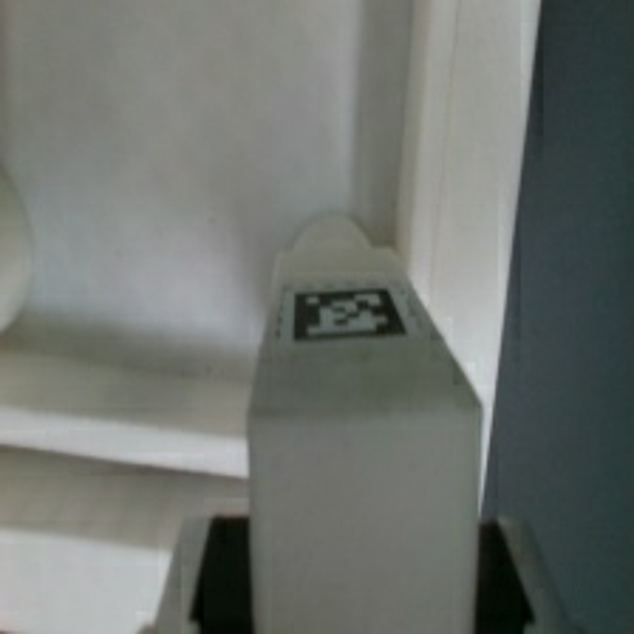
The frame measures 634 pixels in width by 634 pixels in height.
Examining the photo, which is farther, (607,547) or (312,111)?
(607,547)

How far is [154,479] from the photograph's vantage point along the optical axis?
0.147m

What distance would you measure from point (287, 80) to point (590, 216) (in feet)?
0.337

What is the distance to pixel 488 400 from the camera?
0.126 m

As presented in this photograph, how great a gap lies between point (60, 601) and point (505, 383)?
149 millimetres

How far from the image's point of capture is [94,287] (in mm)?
148

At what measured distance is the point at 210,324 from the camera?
15.1 cm

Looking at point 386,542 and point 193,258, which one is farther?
point 193,258

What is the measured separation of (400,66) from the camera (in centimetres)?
14.0

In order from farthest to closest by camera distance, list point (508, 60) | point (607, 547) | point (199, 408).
point (607, 547), point (199, 408), point (508, 60)

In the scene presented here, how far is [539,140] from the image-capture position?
5.70 inches

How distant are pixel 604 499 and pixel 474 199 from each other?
3.77 inches

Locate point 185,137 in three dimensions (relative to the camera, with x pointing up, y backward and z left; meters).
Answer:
(0.031, -0.142, 0.043)

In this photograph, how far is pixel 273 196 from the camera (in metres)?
0.145

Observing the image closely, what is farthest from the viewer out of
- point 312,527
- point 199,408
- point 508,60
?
point 199,408

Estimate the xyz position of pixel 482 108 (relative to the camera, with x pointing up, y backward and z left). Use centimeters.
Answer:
(2.9, -11.5, -4.1)

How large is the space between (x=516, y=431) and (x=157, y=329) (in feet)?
0.415

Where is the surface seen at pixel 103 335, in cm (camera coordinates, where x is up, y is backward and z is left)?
(-0.4, -15.1, 7.3)

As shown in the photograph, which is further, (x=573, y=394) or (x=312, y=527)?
(x=573, y=394)

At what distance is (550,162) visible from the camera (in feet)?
0.478

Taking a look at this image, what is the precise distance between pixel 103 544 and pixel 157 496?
17mm

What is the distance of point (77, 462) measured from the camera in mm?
149
